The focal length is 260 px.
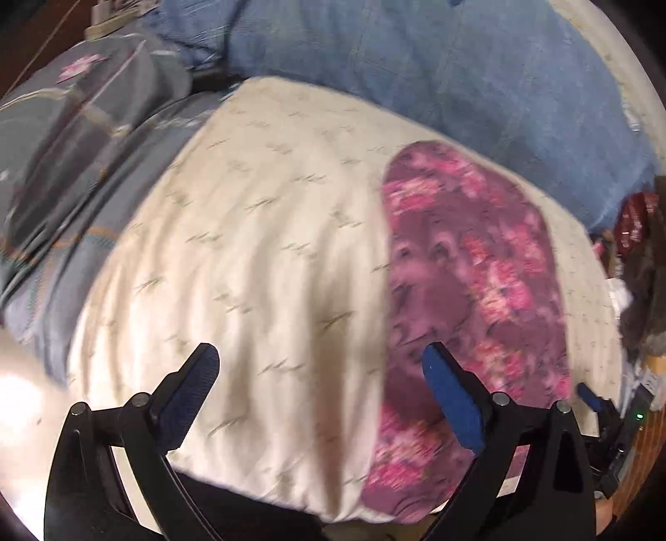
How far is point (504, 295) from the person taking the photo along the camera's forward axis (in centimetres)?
15.5

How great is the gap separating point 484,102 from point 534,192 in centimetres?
19.6

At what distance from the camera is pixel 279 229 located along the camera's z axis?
0.178 m

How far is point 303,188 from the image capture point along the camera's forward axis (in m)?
0.199

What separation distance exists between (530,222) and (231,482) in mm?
338

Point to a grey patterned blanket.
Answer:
(71, 137)

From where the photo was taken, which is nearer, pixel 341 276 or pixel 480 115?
pixel 341 276

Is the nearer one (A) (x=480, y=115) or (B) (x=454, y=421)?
(B) (x=454, y=421)

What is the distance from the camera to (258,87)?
28.5cm

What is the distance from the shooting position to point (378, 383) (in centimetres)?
15.3

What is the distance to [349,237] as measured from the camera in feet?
0.620

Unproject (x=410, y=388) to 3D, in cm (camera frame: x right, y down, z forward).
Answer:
(4.7, 6.3, 12.3)

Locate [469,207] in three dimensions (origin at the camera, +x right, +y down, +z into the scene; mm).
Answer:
(118, -54, 180)

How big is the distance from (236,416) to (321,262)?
0.377 ft

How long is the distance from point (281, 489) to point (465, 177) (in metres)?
0.276

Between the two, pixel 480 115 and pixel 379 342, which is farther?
pixel 480 115

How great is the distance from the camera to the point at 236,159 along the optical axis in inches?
7.97

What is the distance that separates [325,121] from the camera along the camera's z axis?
0.848 ft
